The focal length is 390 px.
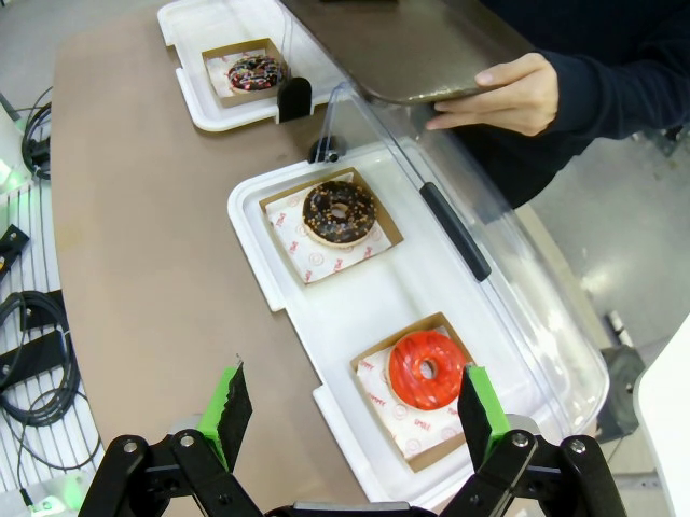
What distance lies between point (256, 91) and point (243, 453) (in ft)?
1.68

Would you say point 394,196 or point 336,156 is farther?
point 394,196

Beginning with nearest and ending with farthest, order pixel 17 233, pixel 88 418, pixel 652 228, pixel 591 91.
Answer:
1. pixel 591 91
2. pixel 88 418
3. pixel 17 233
4. pixel 652 228

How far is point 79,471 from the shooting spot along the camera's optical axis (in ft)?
1.44

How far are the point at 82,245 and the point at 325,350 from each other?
358 mm

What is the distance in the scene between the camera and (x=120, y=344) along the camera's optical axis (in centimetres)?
40.8

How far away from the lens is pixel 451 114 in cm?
32.5

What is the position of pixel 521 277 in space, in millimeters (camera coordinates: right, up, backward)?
(156, -8, -322)

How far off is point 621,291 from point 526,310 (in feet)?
6.15

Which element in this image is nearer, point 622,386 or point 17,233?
point 17,233

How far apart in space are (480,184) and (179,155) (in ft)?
1.38

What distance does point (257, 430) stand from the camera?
0.40m

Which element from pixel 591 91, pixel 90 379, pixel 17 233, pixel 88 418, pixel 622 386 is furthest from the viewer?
pixel 622 386

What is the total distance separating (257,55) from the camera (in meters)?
0.61

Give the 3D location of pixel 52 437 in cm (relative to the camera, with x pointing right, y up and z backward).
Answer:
(-46.6, -27.0, -45.0)

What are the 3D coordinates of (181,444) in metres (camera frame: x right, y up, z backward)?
(-0.043, -0.046, -0.088)

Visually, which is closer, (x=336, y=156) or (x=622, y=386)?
(x=336, y=156)

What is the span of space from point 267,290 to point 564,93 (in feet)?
1.24

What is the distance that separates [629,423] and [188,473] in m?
1.46

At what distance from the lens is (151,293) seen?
1.444 ft

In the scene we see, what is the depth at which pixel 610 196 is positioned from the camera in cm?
194.6

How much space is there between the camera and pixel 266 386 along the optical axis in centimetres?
42.0

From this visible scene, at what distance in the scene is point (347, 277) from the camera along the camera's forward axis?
19.11 inches
